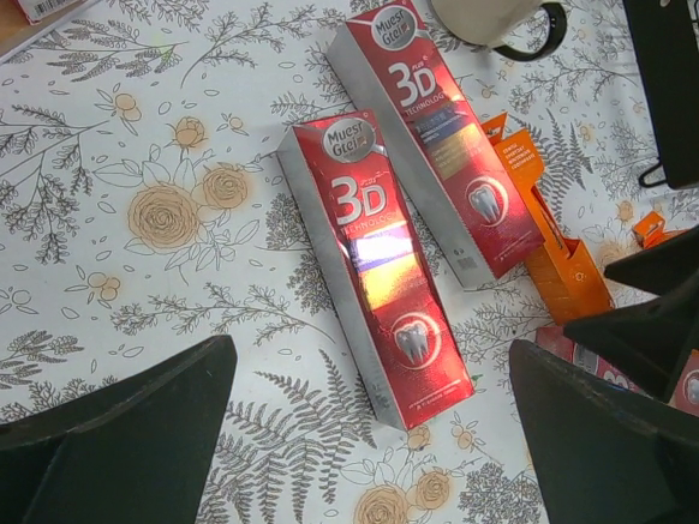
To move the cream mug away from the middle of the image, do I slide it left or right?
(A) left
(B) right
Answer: B
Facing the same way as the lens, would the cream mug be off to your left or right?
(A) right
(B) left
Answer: A
